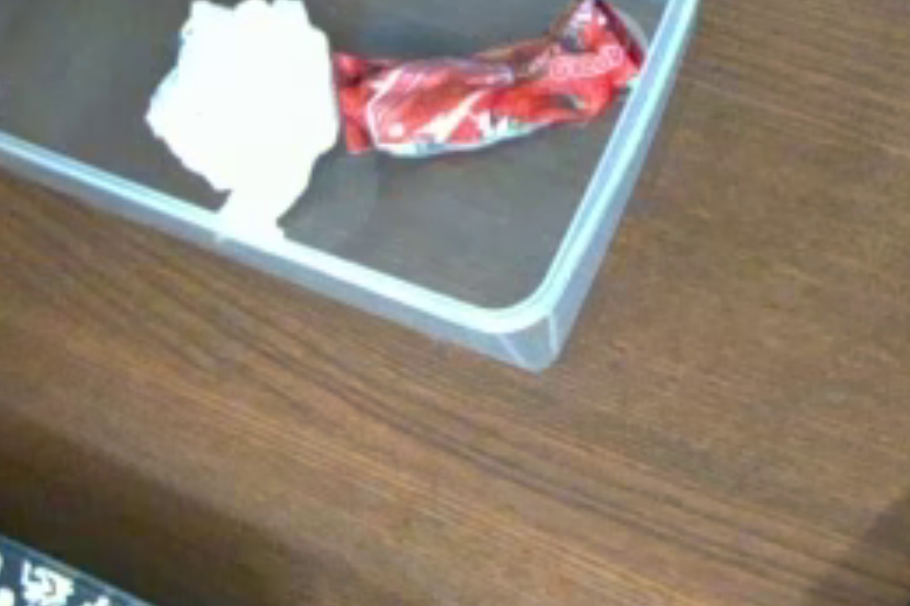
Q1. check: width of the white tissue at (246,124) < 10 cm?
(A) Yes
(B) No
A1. A

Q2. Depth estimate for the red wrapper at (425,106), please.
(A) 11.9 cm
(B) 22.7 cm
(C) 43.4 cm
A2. C

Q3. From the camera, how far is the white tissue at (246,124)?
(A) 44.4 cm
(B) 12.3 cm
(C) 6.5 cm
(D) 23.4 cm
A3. A

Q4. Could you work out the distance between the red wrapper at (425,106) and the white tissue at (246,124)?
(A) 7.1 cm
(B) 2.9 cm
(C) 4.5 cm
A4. A

